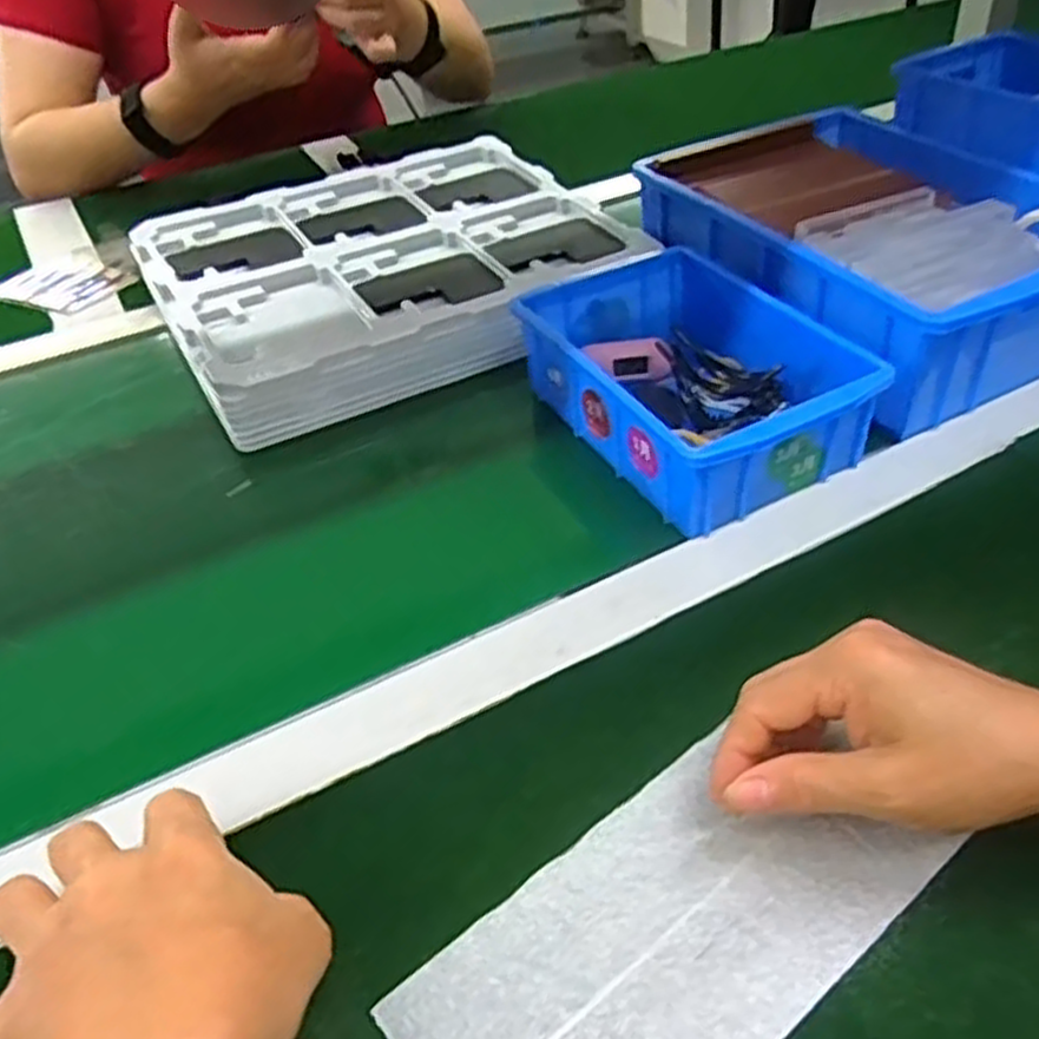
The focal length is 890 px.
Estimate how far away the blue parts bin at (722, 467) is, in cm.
51.8
